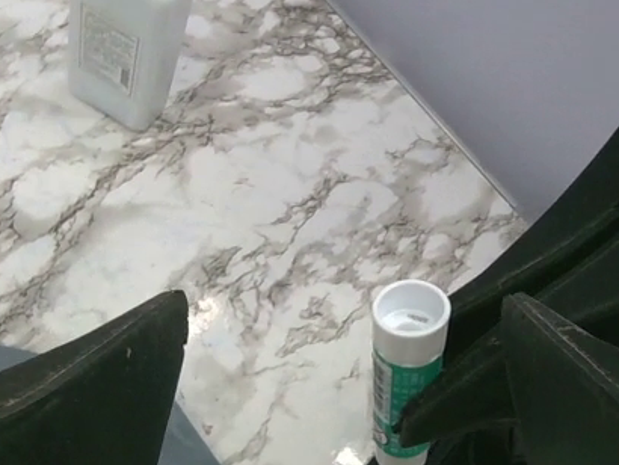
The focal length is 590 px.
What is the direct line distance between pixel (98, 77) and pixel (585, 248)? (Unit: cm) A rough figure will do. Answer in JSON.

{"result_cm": 44}

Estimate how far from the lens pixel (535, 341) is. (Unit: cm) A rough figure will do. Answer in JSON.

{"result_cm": 12}

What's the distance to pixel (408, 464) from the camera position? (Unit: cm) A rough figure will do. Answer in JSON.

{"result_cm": 18}

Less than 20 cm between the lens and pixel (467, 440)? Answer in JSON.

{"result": false}

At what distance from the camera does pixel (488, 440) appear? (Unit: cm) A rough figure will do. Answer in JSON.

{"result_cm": 48}

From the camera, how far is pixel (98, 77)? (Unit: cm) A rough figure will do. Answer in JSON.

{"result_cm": 50}

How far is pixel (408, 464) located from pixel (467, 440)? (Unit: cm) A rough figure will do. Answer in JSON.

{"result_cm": 36}

